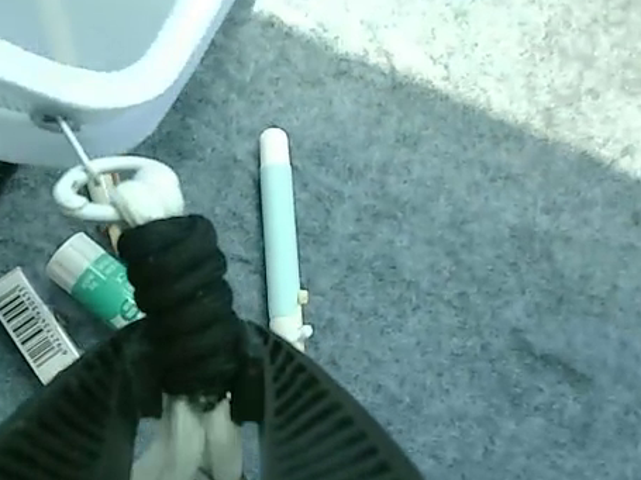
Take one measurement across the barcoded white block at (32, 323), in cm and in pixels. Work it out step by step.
Actual size ≈ 1.6 cm
Edges: (11, 338), (50, 311)
Size in pixels = √((50 - 11)² + (338 - 311)²) = 47 px
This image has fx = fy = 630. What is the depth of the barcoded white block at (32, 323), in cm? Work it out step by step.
Distance = focal length × actual size / size in pixels = 630 × 1.6 / 47 = 21.4 cm
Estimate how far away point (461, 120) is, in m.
0.256
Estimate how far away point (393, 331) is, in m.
0.239
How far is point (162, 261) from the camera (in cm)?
11.1
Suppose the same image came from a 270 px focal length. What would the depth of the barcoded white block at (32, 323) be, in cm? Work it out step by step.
Distance = focal length × actual size / size in pixels = 270 × 1.6 / 47 = 9.2 cm
